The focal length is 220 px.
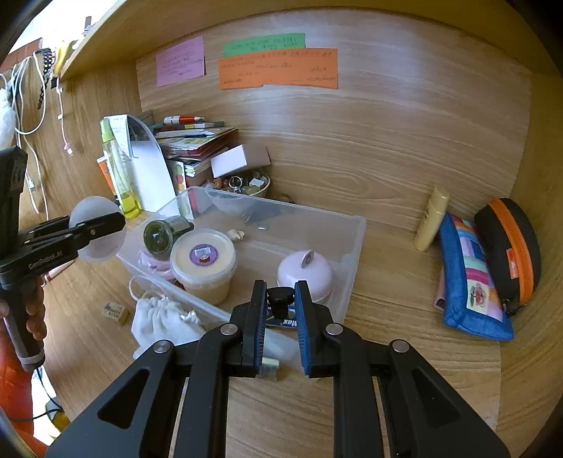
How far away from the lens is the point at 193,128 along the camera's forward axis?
33.1 cm

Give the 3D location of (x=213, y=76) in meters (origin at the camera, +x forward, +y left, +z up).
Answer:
(0.303, 0.116, 0.285)

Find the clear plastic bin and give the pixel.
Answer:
(352, 243)

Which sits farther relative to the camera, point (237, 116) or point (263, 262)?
point (237, 116)

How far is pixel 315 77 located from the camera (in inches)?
9.90

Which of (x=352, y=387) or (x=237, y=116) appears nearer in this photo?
(x=352, y=387)

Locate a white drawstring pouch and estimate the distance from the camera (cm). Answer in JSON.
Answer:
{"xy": [164, 322], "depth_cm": 15.0}

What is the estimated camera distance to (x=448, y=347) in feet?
0.549

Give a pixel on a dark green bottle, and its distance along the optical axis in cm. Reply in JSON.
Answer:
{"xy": [162, 238], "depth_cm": 20.6}

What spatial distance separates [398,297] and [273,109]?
331mm

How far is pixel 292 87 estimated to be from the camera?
10.81 inches

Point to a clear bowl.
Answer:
[234,206]

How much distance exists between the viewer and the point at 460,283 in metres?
0.169

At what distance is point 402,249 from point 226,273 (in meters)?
0.262

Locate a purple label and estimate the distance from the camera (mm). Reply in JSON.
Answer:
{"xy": [203, 262], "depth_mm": 198}

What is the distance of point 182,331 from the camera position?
0.149 metres

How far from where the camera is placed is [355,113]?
0.263 meters

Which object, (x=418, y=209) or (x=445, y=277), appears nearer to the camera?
(x=445, y=277)

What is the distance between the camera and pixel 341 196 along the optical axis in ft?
1.158

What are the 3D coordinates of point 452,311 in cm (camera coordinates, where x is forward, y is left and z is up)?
(15.7, -17.7, -7.8)

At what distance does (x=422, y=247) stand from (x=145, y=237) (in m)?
0.377

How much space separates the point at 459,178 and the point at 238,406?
40.3 centimetres

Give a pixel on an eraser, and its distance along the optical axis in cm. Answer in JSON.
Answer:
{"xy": [114, 312], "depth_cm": 20.6}
